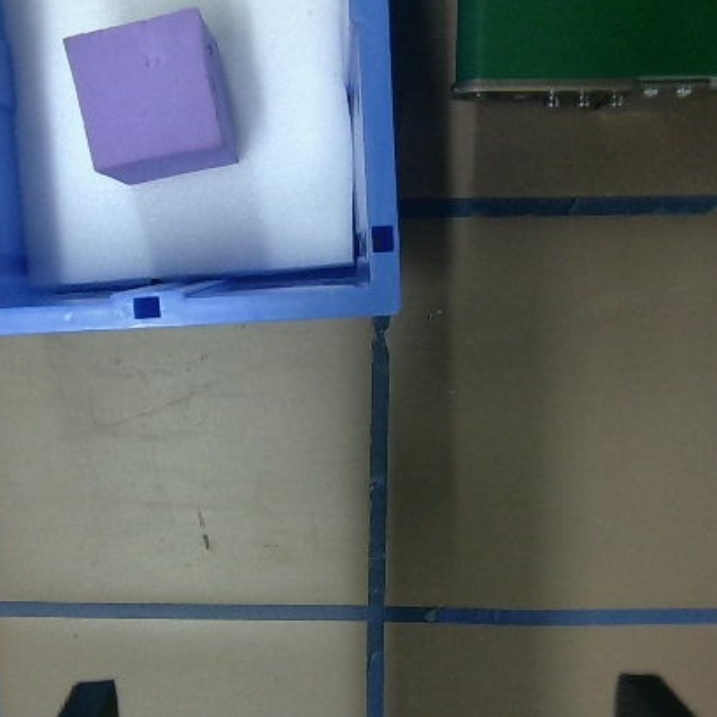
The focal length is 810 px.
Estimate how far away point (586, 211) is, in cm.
43.8
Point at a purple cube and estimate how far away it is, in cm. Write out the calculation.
Location: (153, 92)
Endpoints: (135, 22), (172, 175)
Span in pixels = sqrt((172 - 135)**2 + (175 - 22)**2) = 157 px
Physical span ~ 6.9 cm
Distance from the camera = focal length * physical span / span in pixels = 810 * 6.9 / 157 = 35.6 cm
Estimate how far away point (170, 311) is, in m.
0.32
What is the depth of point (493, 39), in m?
0.36
